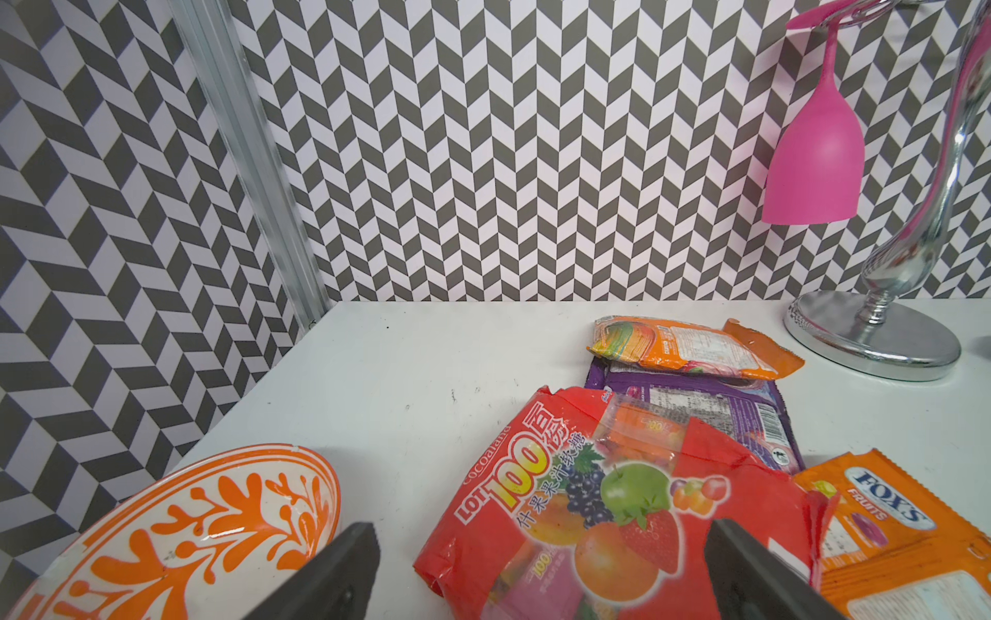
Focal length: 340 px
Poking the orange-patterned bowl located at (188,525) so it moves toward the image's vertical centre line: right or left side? Left
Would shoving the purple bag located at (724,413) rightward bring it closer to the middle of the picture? No
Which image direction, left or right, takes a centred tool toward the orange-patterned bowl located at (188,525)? Left
